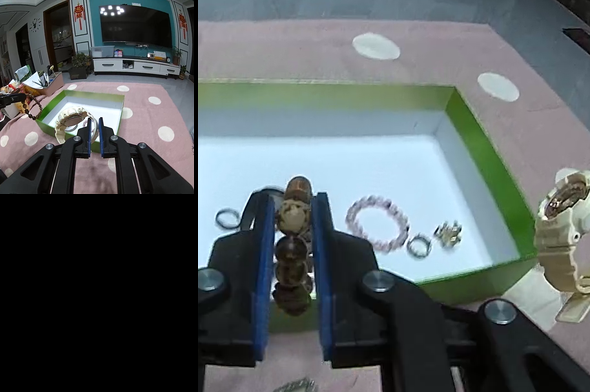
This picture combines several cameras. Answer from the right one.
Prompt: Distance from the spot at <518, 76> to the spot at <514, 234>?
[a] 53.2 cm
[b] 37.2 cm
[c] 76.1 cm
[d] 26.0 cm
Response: b

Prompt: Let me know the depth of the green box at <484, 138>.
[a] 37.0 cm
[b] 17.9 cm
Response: a

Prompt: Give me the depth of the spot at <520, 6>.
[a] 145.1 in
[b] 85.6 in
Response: b

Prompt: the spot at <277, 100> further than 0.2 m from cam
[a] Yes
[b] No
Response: a

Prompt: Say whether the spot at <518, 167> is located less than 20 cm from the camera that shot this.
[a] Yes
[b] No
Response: b

